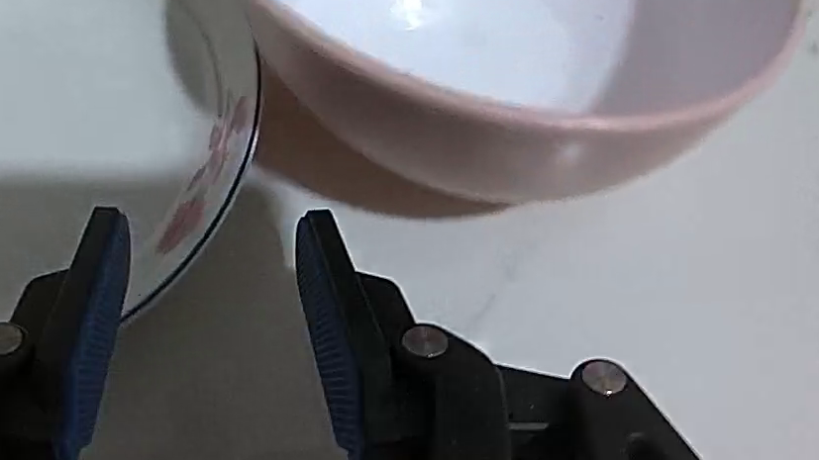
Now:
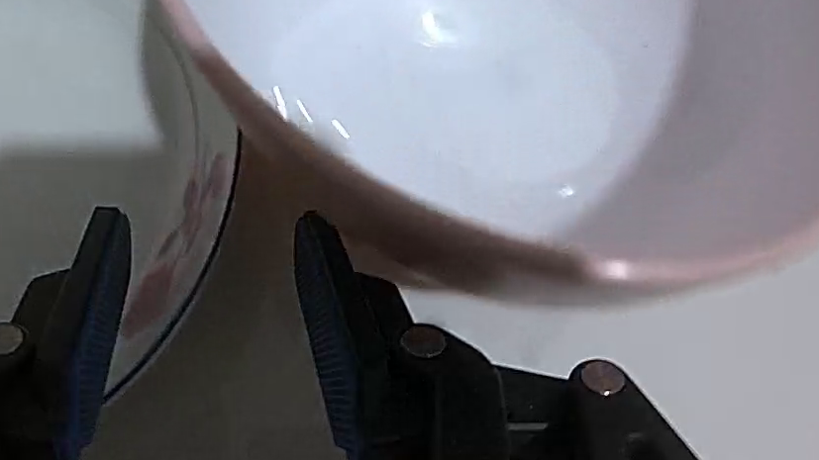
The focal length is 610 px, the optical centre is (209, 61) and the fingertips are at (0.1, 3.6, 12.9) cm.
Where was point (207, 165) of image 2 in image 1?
[226, 124]
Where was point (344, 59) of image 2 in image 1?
[342, 32]
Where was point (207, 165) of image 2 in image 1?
[226, 124]
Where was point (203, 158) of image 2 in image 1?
[224, 115]
